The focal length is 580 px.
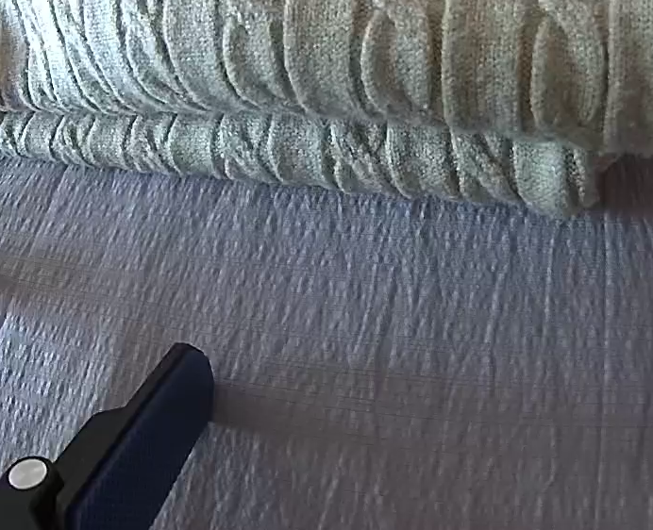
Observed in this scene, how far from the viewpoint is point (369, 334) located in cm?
12.6

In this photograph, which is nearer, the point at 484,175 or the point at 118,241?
the point at 484,175

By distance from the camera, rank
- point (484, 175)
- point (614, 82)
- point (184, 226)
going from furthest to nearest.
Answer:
point (184, 226) → point (484, 175) → point (614, 82)

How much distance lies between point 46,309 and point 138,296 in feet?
0.10

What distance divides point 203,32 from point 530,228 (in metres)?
0.08

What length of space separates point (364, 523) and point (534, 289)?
62 mm

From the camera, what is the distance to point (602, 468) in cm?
10.3

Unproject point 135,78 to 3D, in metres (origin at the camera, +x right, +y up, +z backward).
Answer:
(-0.044, 0.039, -0.120)

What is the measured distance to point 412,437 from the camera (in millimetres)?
114

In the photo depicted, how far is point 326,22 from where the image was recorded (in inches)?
3.77

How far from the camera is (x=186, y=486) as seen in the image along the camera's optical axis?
0.389ft

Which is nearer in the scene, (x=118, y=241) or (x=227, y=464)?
(x=227, y=464)

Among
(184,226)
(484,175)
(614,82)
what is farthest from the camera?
(184,226)

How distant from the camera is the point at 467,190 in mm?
120

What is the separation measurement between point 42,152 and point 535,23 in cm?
14.4

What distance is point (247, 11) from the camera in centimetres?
10.0

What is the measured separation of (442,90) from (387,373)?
0.194ft

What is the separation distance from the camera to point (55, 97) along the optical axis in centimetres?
13.9

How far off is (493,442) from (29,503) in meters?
0.09

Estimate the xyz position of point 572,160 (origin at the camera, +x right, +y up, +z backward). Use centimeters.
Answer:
(4.7, 2.0, -10.4)

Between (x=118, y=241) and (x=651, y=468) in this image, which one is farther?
(x=118, y=241)

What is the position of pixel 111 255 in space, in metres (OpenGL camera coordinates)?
(-0.057, 0.001, -0.147)

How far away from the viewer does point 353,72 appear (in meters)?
0.10
